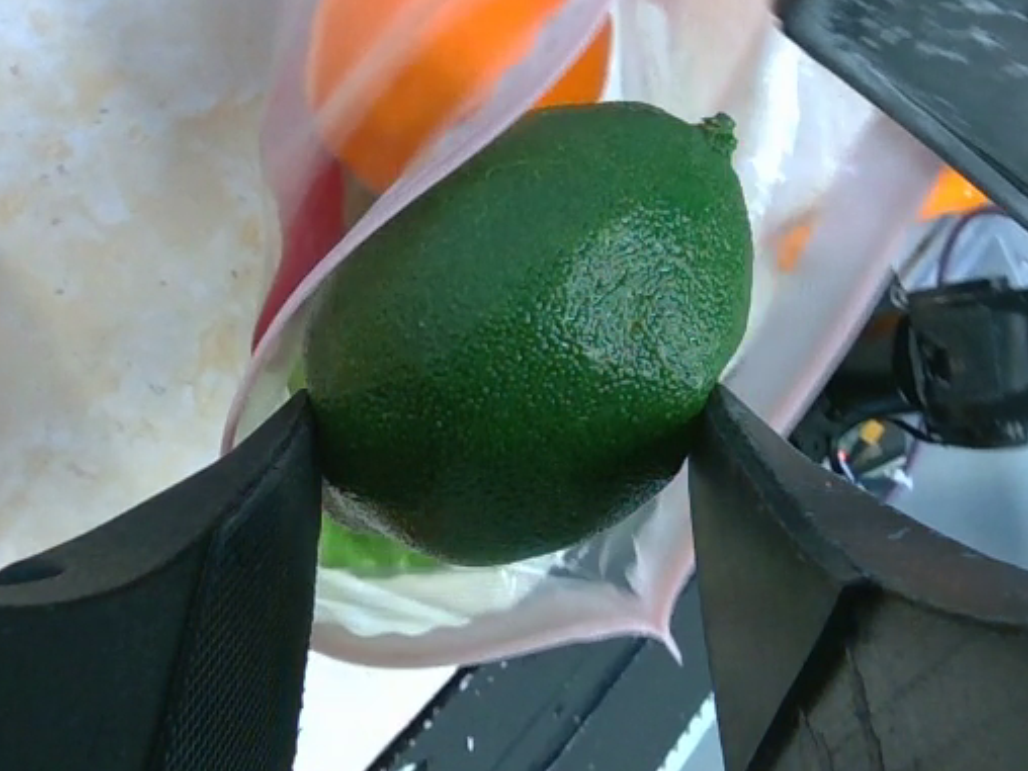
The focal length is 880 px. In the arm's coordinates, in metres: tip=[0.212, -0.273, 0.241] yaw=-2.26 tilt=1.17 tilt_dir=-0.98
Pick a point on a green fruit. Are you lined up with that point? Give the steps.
Green fruit: at (523, 336)
Going straight down, the gripper lands at: (516, 405)
Offset right in the picture ≈ -0.019 m
Offset up in the picture ≈ 0.007 m
Picture right, in the arm's axes = (cos(yaw), sin(yaw)) = (cos(-2.26), sin(-2.26)) = (-0.636, -0.772)
Picture up, in the arm's axes = (-sin(yaw), cos(yaw)) = (0.772, -0.636)
Move = offset right * picture right + offset up * picture up = -0.019 * (-0.636, -0.772) + 0.007 * (0.772, -0.636) = (0.017, 0.010) m
Target = tip + move = (0.212, -0.273) + (0.017, 0.010) = (0.229, -0.263) m
Distance to move = sqrt(0.017^2 + 0.010^2) = 0.01972 m
Lined up (within 0.02 m)? 0.01972 < 0.02, so yes
